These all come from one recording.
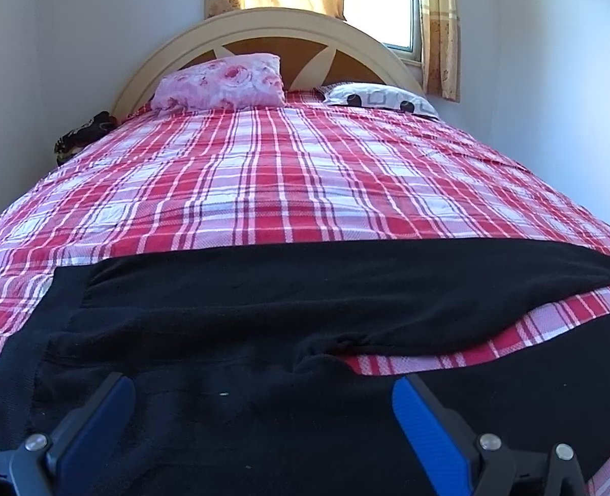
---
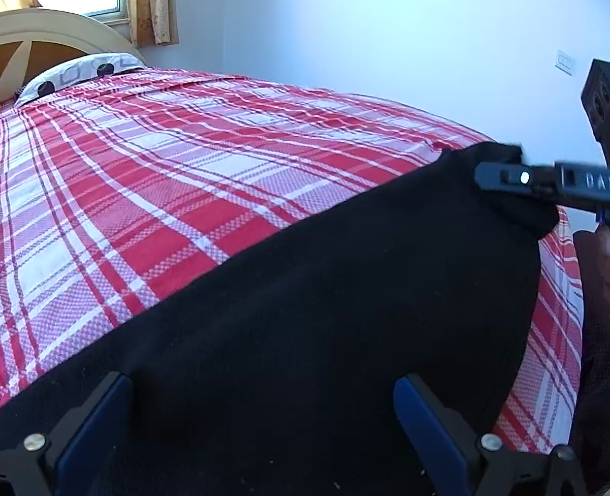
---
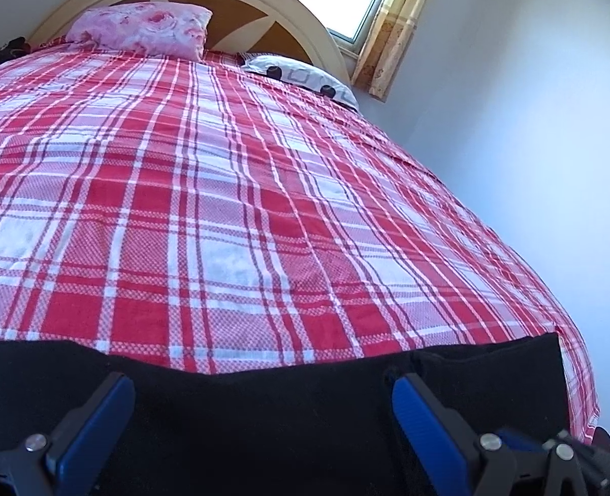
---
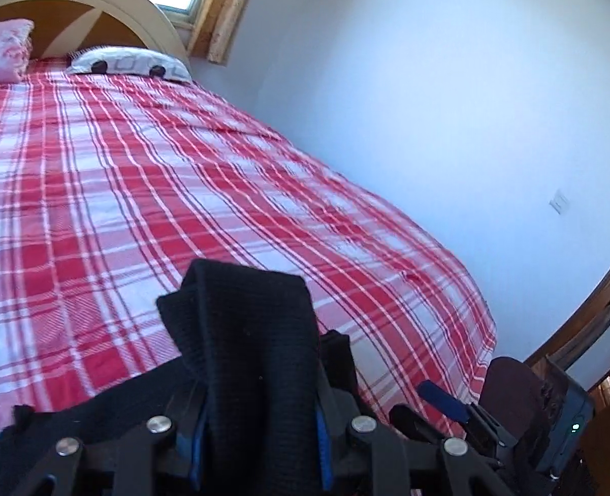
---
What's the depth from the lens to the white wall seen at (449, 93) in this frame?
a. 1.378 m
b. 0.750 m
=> a.
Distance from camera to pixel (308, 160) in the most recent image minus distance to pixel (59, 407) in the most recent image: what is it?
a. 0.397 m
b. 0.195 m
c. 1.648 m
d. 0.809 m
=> d.
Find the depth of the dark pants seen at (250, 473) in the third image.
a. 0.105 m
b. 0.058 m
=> a.
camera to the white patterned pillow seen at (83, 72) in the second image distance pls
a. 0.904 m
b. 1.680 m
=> a.
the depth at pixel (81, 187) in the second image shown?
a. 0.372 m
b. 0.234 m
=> b.
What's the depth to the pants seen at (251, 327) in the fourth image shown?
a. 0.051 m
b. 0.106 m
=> b.
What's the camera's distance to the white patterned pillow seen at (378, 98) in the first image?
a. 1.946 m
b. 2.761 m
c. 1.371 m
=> c.
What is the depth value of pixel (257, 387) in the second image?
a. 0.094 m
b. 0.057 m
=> a.
